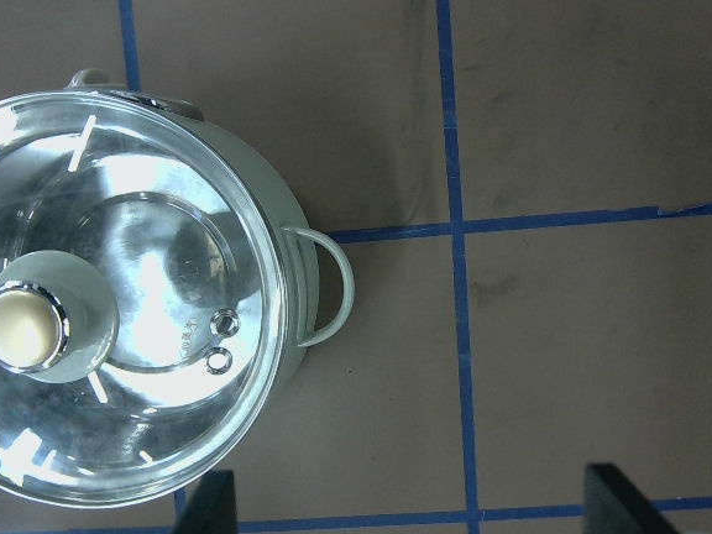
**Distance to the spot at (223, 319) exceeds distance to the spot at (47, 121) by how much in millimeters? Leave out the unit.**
61

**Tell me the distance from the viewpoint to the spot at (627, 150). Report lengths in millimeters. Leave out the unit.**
427

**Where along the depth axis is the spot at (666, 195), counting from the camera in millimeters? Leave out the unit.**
429

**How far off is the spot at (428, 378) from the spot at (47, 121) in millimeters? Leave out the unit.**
319

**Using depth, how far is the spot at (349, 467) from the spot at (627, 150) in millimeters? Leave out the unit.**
333

